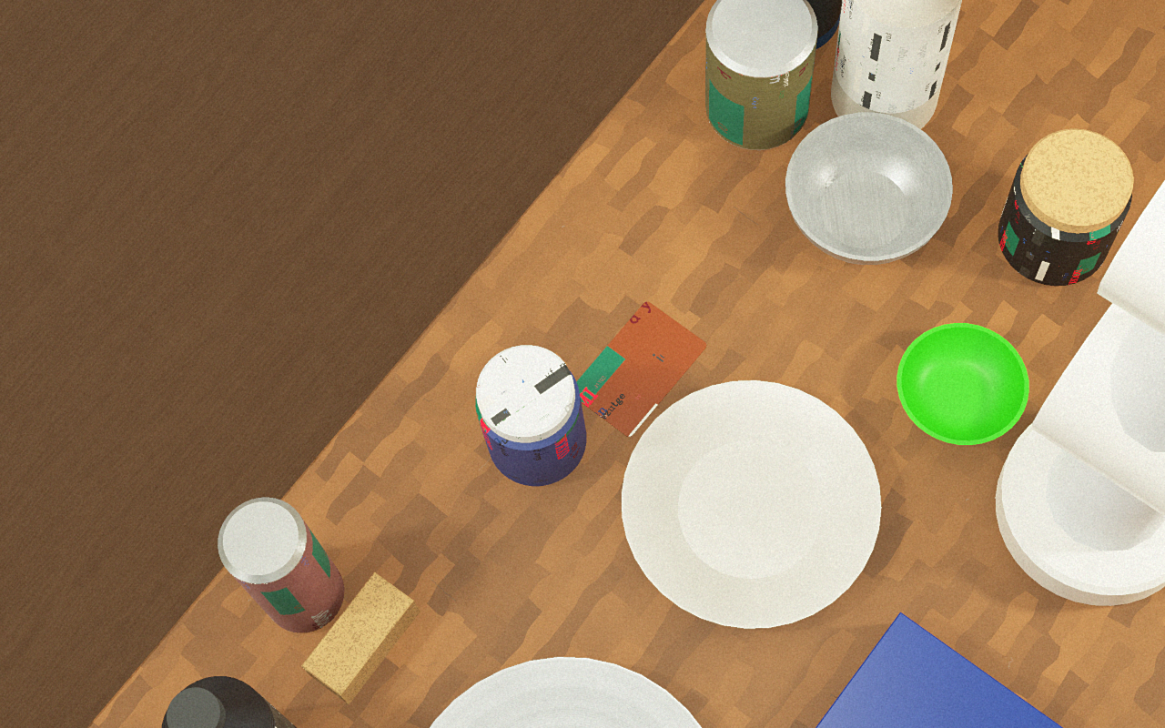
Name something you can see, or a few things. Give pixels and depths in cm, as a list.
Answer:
- card (638, 369): 125.9 cm
- box (361, 638): 117.0 cm

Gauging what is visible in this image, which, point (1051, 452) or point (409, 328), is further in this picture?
point (409, 328)

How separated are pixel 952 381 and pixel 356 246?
1141mm

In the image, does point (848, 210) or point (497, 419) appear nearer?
point (497, 419)

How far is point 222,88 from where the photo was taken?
2334 millimetres

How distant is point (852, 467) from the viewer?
3.966ft

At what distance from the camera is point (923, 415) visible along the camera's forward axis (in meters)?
1.226

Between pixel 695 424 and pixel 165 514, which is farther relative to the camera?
pixel 165 514

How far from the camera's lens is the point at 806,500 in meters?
1.214

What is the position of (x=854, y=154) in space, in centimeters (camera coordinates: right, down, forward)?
(19.0, -14.7, 129.6)

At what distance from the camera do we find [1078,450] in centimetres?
101.9

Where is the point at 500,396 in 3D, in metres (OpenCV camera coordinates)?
(-0.051, 0.020, 1.151)

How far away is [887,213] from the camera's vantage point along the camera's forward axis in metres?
1.287

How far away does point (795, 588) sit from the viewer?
3.892 ft

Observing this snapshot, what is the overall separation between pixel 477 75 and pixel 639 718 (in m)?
1.308

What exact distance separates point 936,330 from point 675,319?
6.93 inches

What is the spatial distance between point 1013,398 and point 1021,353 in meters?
0.041

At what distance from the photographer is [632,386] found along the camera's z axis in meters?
1.254
